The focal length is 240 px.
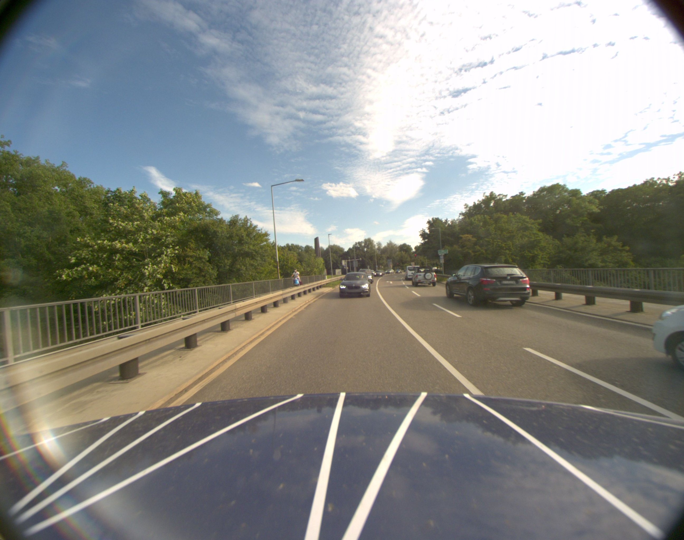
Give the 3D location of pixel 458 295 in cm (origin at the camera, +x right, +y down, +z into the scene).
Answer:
(521, 101, 1090)

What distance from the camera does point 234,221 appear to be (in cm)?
2138

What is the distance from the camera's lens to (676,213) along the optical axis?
37776mm

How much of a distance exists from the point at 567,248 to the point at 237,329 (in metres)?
43.3

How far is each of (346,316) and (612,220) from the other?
63.3 m

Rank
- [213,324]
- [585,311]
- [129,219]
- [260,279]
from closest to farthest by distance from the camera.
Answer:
[213,324]
[585,311]
[129,219]
[260,279]

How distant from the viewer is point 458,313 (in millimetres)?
8630

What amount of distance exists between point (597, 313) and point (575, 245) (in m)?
35.4

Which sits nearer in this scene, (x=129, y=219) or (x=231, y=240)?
(x=129, y=219)

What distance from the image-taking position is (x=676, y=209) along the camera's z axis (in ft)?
124

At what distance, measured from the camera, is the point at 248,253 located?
18378 millimetres

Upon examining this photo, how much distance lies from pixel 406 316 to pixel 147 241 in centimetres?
1527

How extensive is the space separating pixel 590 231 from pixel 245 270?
55.8 m

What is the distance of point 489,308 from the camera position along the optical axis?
9217mm

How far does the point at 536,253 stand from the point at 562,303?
25245mm

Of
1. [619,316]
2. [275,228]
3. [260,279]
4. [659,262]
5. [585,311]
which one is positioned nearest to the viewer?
[619,316]

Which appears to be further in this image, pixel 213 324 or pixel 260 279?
pixel 260 279

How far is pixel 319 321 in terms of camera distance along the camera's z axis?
808 centimetres

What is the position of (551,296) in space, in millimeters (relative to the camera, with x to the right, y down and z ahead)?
(9572, 1075, 11019)

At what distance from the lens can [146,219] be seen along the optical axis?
47.9ft

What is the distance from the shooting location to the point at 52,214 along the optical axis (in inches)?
847

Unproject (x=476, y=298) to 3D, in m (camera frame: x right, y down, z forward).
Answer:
(4.86, 0.94, 8.78)

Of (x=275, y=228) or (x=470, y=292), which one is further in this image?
(x=275, y=228)
